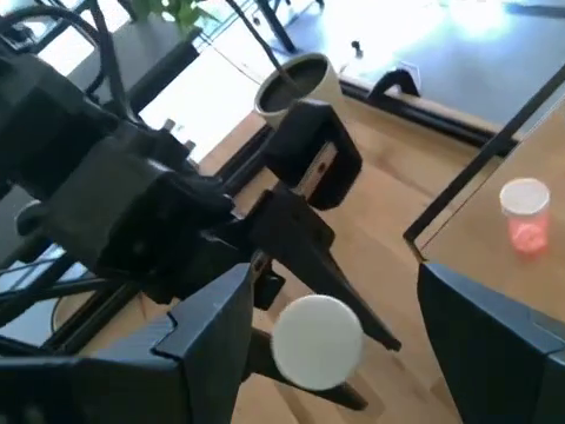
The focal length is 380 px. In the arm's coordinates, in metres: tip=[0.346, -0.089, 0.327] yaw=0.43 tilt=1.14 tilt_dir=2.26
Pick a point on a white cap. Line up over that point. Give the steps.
White cap: at (317, 335)
Where the gripper would land: (470, 415)
Gap right in the image ≈ -0.008 m
Gap up in the image ≈ -0.016 m (measured parallel to the ground, though from here the point appears above the landing spot)
Image right, in the arm's axes = (cos(yaw), sin(yaw)) = (cos(0.43), sin(0.43)) = (0.909, 0.417)
Image up, in the arm's axes = (-sin(yaw), cos(yaw)) = (-0.417, 0.909)
Move = gap right × image right + gap up × image up = -0.008 × (0.909, 0.417) + (-0.016) × (-0.417, 0.909) = (-0.001, -0.018) m
Goal = tip + move = (0.346, -0.089) + (-0.001, -0.018) = (0.345, -0.107) m
Length of the move = √((-0.001)² + (-0.018)²) = 0.018 m
Lined up to begin with (within 0.02 m)? 0.018 < 0.02, so yes
